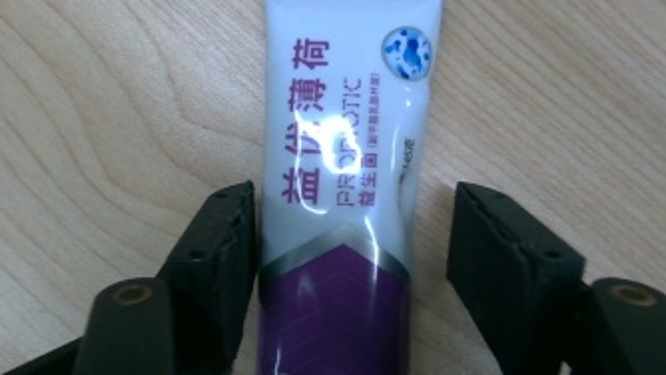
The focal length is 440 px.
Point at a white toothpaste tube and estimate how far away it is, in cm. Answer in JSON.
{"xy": [351, 30], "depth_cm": 10.0}
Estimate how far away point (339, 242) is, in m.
0.091
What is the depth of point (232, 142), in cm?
11.2
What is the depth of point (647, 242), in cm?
10.9
